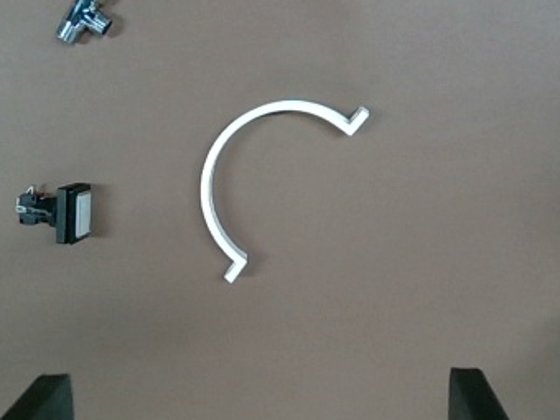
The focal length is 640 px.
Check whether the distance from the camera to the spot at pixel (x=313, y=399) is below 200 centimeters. yes
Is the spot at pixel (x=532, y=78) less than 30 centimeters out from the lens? no
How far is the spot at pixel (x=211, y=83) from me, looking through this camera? 57.4 centimeters
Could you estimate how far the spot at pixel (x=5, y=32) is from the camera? 56.7 centimeters
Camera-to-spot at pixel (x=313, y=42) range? 56.5 centimeters
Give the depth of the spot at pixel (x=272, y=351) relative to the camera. 62.5 centimeters
